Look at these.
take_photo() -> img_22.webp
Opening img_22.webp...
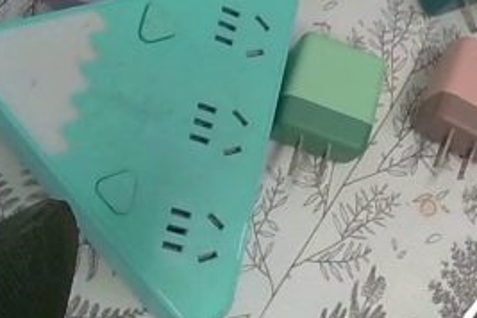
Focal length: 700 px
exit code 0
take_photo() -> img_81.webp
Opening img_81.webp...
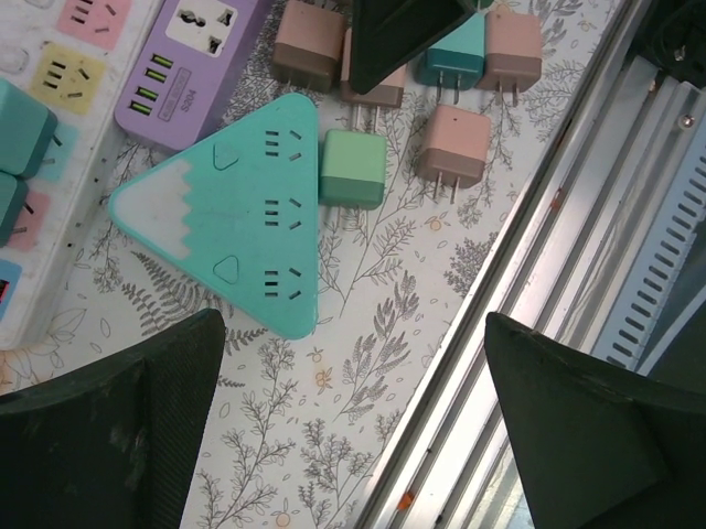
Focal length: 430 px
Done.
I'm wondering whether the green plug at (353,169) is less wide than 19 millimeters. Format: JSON {"value": false}
